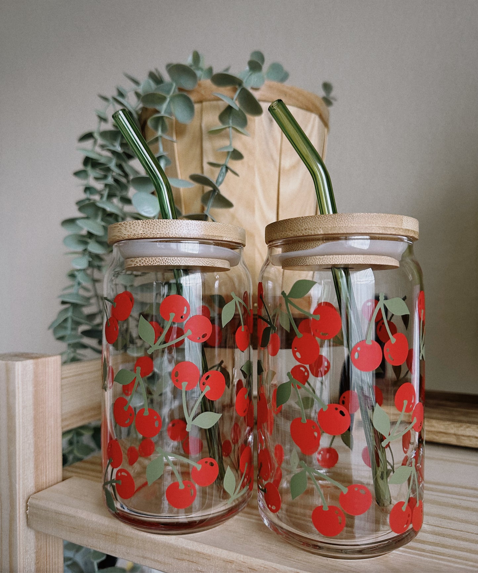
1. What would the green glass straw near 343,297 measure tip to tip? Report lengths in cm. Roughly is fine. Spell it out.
Nineteen centimetres.
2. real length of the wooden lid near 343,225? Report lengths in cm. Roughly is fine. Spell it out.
Seven centimetres.
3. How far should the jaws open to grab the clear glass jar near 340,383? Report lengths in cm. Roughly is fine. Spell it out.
Seven centimetres.
